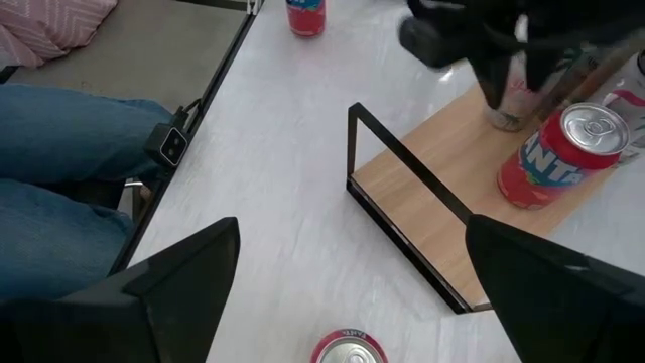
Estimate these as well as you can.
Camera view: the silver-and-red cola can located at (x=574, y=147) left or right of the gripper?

right

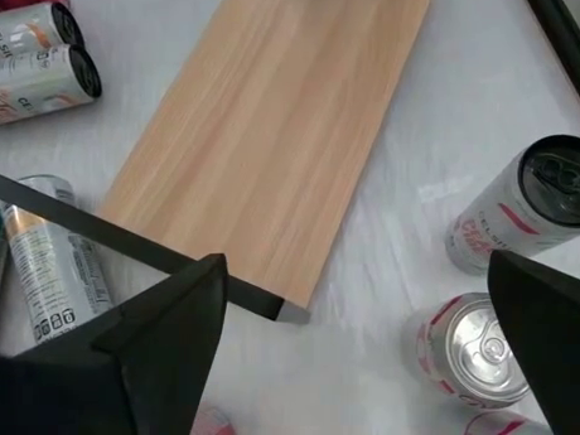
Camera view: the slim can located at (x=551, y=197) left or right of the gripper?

right

